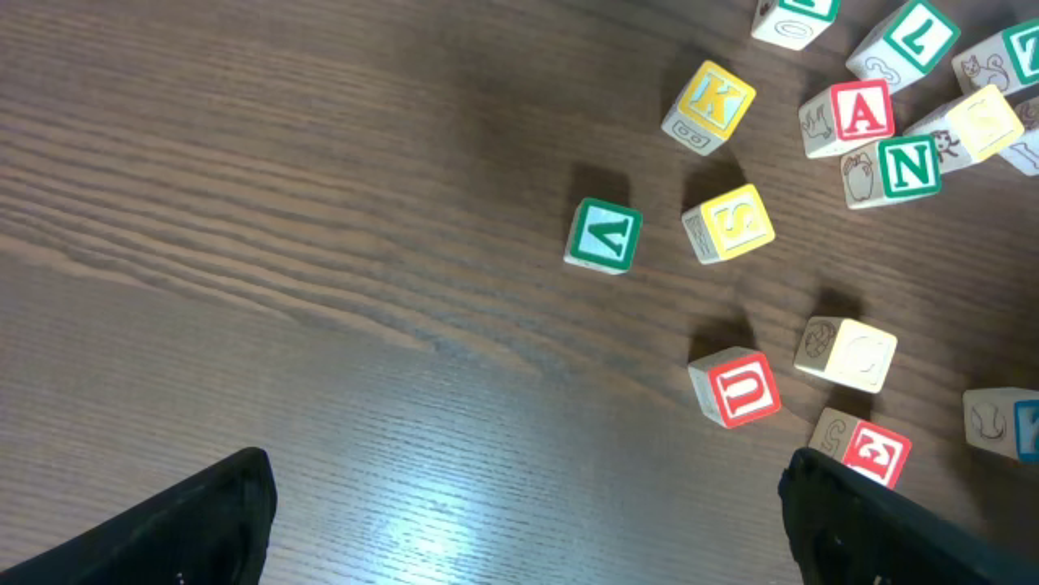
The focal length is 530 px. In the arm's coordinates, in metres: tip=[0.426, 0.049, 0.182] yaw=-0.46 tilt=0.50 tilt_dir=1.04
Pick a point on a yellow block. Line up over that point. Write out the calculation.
Yellow block: at (716, 99)
Spot straight below the gripper: (508, 373)
Gap right in the picture ≈ 0.101 m
Gap up in the picture ≈ 0.138 m
Picture right, in the arm's axes = (cos(yaw), sin(yaw)) = (cos(-0.46), sin(-0.46)) = (0.896, -0.444)
Picture up, in the arm's axes = (-sin(yaw), cos(yaw)) = (0.444, 0.896)
Move = gap right × picture right + gap up × picture up = 0.101 × (0.896, -0.444) + 0.138 × (0.444, 0.896) = (0.152, 0.079) m
Goal = tip + move = (0.426, 0.049) + (0.152, 0.079) = (0.578, 0.128) m
Distance to move = √(0.152² + 0.079²) = 0.171 m
Lined up already (within 0.02 m)? 0.171 ≥ 0.02, so no
